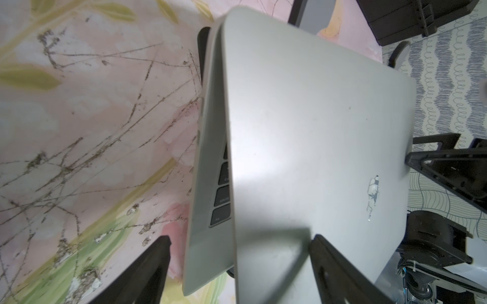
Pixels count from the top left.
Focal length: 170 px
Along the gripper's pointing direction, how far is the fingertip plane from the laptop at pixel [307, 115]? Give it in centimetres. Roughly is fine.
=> 2 centimetres.
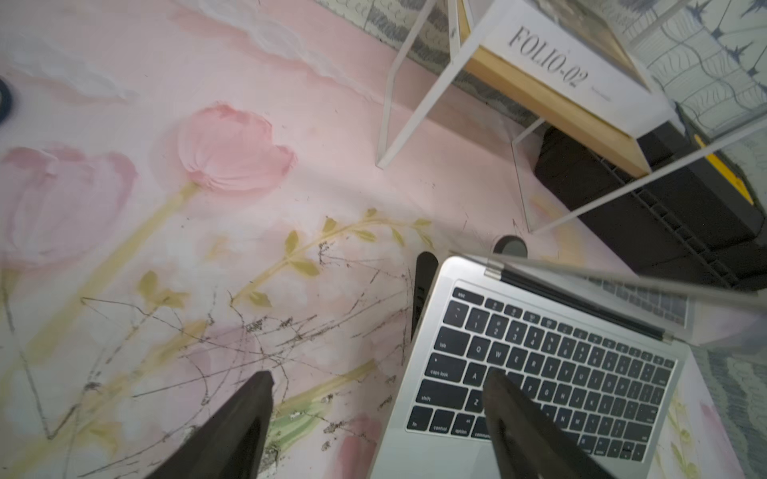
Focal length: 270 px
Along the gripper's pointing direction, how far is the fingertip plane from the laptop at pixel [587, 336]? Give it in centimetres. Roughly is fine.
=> 10 centimetres.
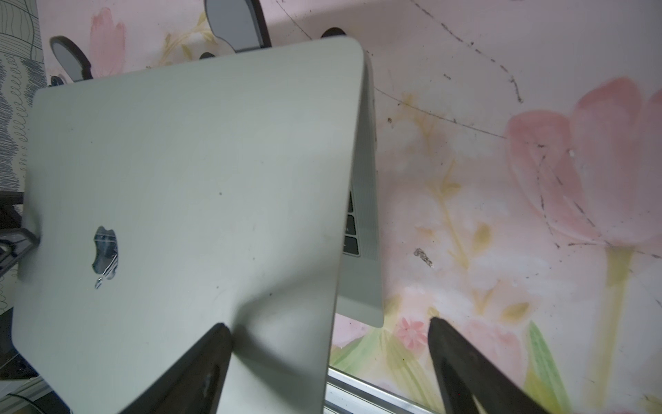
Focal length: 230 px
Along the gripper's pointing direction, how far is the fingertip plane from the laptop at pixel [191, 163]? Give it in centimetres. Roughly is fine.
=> 5 centimetres.
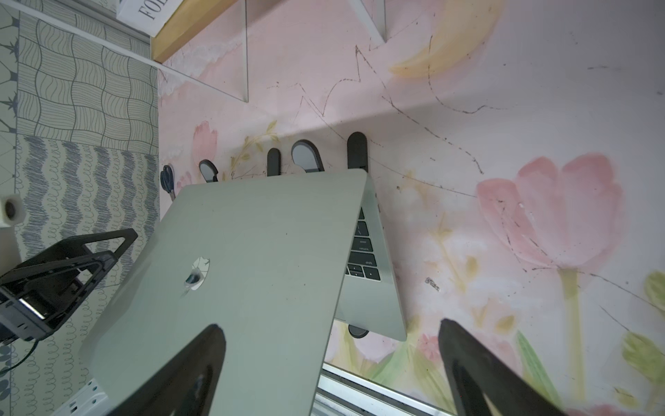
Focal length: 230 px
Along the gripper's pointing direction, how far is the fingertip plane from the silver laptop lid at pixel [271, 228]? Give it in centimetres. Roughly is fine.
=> 12 centimetres.
